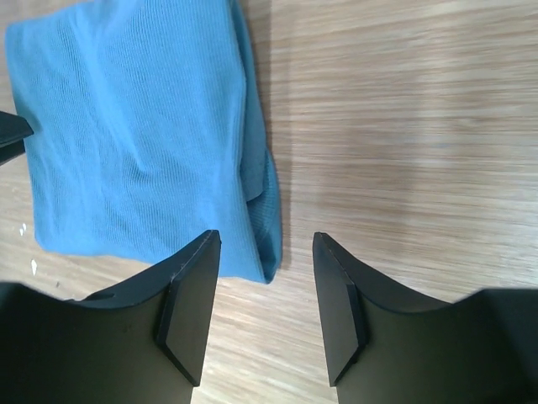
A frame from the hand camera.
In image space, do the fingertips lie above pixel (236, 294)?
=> yes
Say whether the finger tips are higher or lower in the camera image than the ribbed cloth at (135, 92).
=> lower
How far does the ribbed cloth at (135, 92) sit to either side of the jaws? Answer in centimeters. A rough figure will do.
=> left by 8
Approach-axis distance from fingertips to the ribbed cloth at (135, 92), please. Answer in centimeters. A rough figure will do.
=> 9
